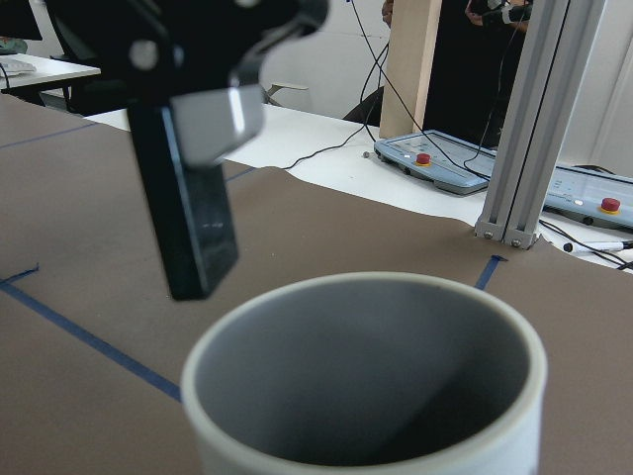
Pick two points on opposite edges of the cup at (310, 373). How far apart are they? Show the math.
True size: about 8.6 cm
Endpoints: (183, 373), (545, 373)
Size in the image = 545 - 183 = 362 px
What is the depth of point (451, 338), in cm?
13.5
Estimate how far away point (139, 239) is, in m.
0.540
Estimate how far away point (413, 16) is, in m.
1.097
